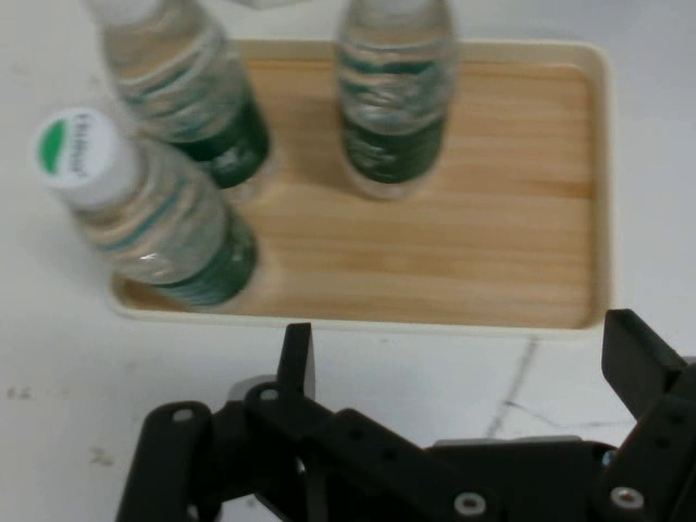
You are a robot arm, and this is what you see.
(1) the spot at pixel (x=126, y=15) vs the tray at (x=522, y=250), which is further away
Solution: The tray at (x=522, y=250) is further.
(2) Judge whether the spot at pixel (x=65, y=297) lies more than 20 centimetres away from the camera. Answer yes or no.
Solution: yes
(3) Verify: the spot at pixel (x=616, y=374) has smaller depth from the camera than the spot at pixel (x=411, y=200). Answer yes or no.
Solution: yes
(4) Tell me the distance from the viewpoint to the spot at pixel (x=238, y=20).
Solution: It's about 47 centimetres away.
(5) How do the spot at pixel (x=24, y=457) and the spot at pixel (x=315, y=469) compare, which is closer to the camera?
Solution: The spot at pixel (x=315, y=469), by the look of it.
